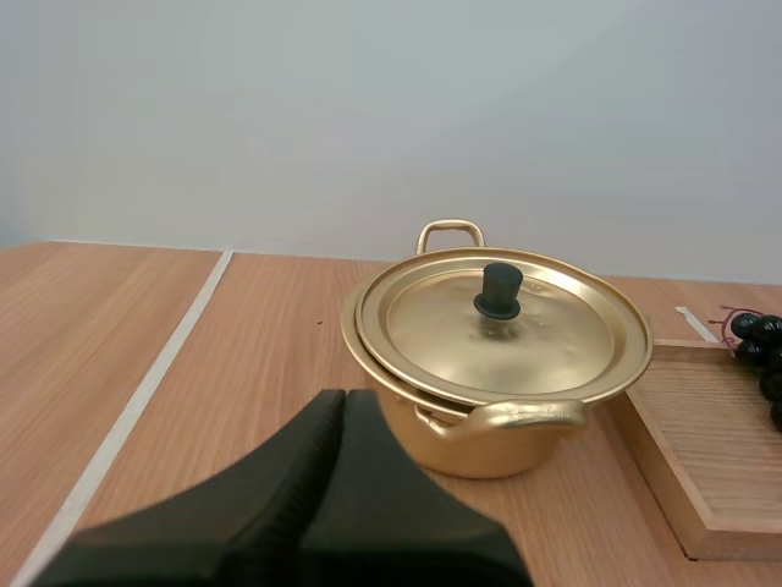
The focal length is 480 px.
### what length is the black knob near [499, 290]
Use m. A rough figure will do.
around 0.03 metres

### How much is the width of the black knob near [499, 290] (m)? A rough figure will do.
around 0.02 metres

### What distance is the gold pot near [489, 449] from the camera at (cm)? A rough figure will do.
around 24 centimetres

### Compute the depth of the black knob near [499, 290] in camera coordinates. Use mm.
around 267 millimetres

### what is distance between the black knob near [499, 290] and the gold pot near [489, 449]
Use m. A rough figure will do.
around 0.09 metres

